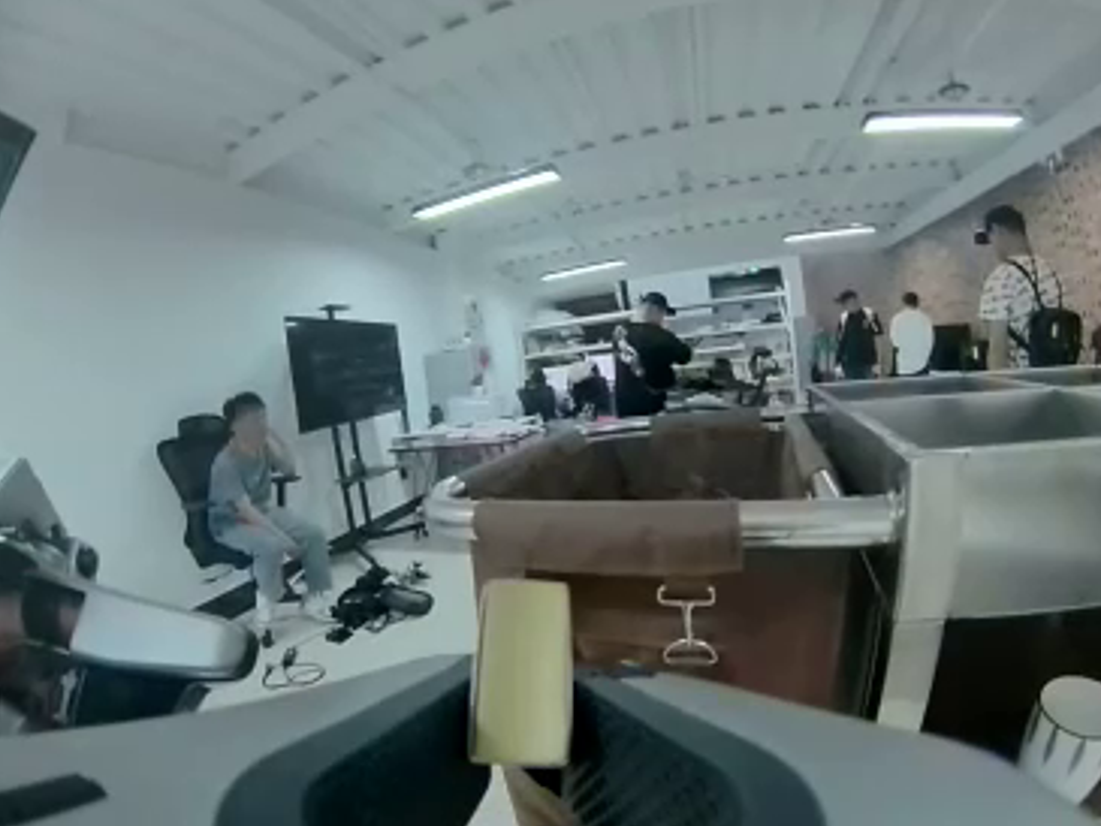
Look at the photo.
* **the brown cloth pocket depth estimate:** 228 millimeters.
* **width of the brown cloth pocket in scene:** 42 millimeters.
